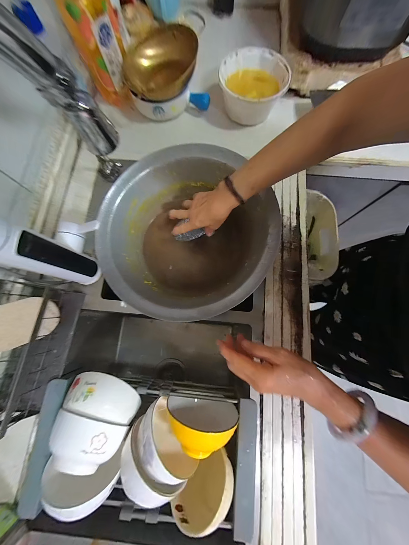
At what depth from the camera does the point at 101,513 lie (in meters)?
0.32

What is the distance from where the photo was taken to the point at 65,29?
16.31 inches

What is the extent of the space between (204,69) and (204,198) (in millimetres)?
524

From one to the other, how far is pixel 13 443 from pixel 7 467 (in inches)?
1.35

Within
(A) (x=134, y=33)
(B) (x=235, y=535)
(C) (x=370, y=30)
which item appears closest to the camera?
(B) (x=235, y=535)

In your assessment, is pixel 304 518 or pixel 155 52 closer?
pixel 304 518

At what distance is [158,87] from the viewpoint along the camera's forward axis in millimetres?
505

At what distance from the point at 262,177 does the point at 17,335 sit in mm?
502

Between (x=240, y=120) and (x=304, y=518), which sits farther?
(x=240, y=120)

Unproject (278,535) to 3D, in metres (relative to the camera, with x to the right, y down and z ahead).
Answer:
(0.124, 0.441, 0.311)

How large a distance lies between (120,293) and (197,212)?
0.23m

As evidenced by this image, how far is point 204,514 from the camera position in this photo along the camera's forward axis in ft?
0.99

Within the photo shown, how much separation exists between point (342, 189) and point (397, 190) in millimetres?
178

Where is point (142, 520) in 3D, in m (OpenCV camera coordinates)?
(-0.108, 0.429, 0.321)

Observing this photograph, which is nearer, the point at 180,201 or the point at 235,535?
the point at 235,535

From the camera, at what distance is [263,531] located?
31.5 centimetres

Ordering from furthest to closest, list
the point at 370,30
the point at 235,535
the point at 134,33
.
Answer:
1. the point at 134,33
2. the point at 370,30
3. the point at 235,535

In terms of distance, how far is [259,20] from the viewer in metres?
0.61

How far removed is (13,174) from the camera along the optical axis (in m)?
0.36

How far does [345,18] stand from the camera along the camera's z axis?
1.268 ft

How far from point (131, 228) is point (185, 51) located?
44.4 centimetres

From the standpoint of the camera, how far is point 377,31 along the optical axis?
15.98 inches

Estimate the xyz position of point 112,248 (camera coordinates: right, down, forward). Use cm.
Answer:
(-21.2, -5.5, 42.6)
